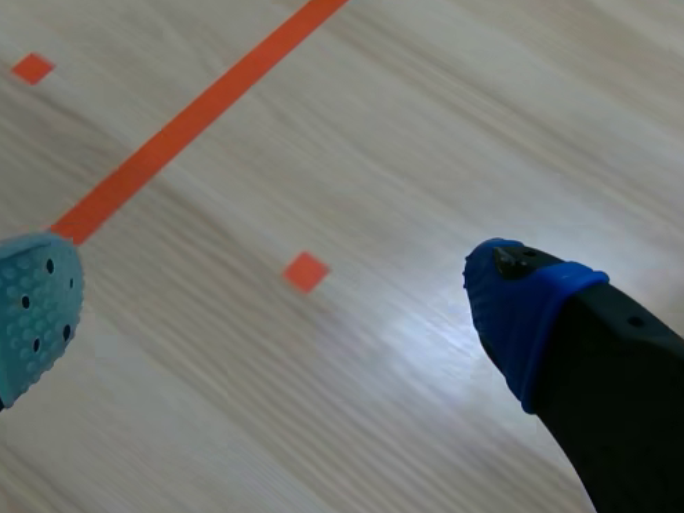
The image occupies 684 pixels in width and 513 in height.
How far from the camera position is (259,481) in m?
0.26

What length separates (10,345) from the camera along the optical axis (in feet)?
0.31

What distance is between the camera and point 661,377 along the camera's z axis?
7.2 cm

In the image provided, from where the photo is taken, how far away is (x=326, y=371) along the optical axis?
0.28 meters

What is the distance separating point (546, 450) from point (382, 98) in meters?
0.23

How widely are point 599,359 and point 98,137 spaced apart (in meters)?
0.31

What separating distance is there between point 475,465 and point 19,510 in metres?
0.21

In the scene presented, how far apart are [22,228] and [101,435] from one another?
0.400 ft

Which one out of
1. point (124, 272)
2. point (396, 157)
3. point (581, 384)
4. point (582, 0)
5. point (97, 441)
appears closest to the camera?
point (581, 384)

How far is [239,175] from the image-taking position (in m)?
0.32

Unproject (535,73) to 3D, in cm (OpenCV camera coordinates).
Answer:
(13.8, -13.1, 38.5)

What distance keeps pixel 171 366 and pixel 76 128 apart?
15.8 cm

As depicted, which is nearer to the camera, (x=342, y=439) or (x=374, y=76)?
(x=342, y=439)

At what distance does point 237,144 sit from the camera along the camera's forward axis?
327mm

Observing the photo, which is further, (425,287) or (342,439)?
(425,287)

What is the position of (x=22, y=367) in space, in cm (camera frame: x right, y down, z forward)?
(-5.9, 2.1, 9.8)

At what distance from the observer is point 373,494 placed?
0.26 meters

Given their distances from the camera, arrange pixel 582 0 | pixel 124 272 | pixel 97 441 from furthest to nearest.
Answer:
pixel 582 0 → pixel 124 272 → pixel 97 441

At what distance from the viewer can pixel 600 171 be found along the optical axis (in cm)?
35.9

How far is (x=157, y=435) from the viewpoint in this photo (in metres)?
0.26

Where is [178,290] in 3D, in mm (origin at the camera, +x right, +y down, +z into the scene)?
(-88, 18, 287)

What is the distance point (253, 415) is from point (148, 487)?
57 millimetres

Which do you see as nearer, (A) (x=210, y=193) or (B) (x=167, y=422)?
(B) (x=167, y=422)
